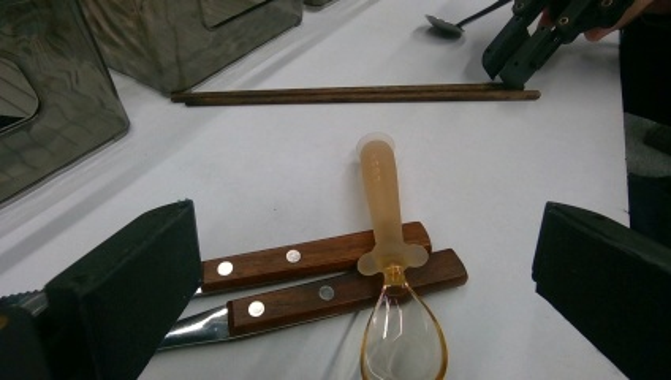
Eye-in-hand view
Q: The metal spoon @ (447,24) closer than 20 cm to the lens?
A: Nope.
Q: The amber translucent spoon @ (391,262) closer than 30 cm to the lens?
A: Yep.
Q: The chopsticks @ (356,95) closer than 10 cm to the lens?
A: Nope.
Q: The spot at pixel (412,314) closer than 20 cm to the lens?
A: Yep.
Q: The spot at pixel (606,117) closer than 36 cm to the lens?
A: Yep.
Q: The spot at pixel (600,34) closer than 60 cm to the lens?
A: Yep.
